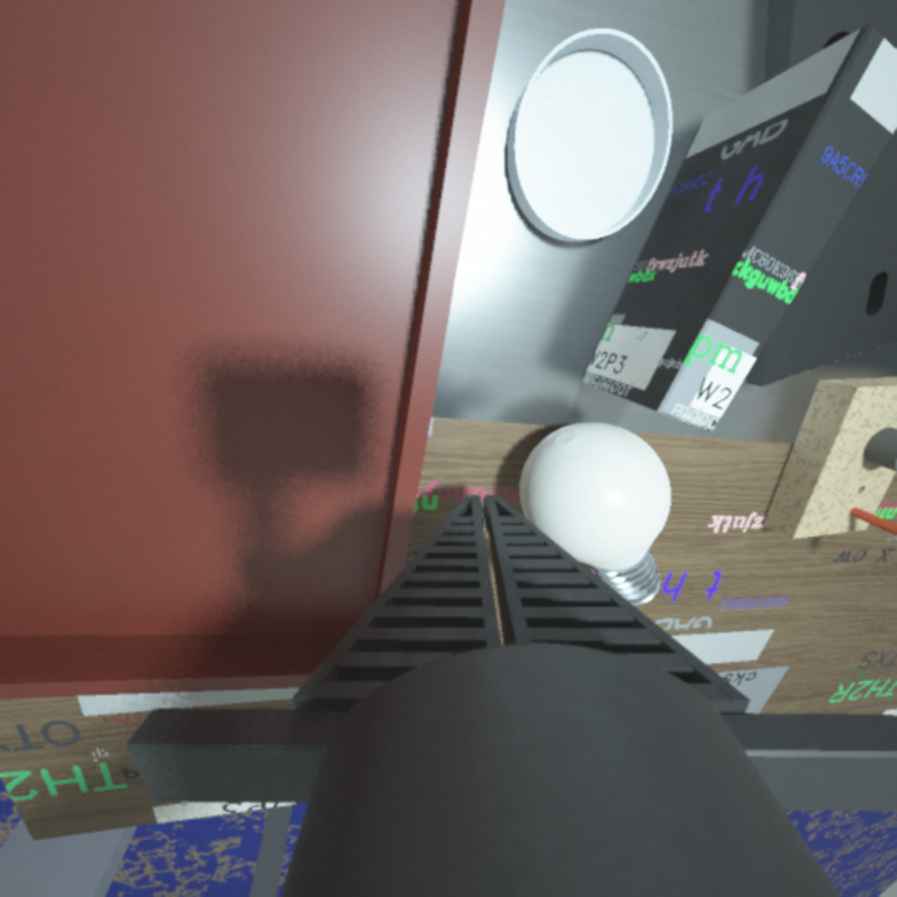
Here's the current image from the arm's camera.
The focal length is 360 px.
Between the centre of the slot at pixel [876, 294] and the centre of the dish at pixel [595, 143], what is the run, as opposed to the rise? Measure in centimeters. 14.8 cm.
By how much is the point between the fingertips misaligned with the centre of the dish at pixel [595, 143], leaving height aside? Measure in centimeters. 12.3 cm.
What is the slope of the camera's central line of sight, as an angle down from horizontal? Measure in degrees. 66°.
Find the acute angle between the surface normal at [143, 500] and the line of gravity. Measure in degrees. 0°.
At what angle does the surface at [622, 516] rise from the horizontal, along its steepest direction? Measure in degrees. 15°.
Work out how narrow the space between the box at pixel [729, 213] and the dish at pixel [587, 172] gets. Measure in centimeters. 1.1 cm.
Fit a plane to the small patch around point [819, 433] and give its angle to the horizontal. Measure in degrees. 90°.
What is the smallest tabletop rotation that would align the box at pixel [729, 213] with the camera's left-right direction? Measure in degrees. 70°.
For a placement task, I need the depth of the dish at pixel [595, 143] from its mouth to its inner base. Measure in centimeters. 0.7 cm.
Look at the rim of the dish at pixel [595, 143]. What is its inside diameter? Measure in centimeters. 5.2 cm.
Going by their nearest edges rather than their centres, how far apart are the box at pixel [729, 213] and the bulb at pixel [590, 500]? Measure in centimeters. 1.1 cm.
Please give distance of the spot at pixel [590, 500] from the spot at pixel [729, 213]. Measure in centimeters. 9.5 cm.
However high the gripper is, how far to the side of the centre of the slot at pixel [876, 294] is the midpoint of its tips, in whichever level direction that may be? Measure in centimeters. 19.4 cm.
